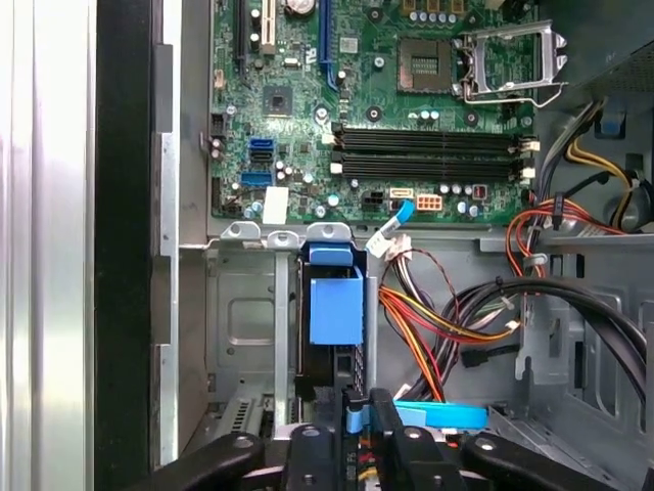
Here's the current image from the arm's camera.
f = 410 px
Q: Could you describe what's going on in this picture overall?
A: The view looks down into an opened desktop computer, with a green circuit board at the top and bundles of colourful cables on the right. Below the board is a grey metal bay area with bright blue plastic parts. A black gripper reaches in from the bottom edge.
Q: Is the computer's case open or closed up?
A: Open, with the inside exposed.
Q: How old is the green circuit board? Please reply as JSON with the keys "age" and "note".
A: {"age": null, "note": "The photo doesn't show how old the board is."}
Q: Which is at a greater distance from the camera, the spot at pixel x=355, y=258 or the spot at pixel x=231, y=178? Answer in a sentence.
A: Given the spot at pixel x=355, y=258 and the spot at pixel x=231, y=178, the farther one from the lens is the spot at pixel x=231, y=178.
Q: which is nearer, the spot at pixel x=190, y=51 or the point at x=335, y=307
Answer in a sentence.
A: Of the spot at pixel x=190, y=51 and the point at x=335, y=307, nearest the camera position is the point at x=335, y=307.
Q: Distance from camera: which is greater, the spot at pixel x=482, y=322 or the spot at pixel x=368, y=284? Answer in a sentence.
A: Comparing the spot at pixel x=368, y=284 and the spot at pixel x=482, y=322, the more distant object is the spot at pixel x=482, y=322.
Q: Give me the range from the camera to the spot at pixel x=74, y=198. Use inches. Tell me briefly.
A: The scene depth at the spot at pixel x=74, y=198 is 12.0in.
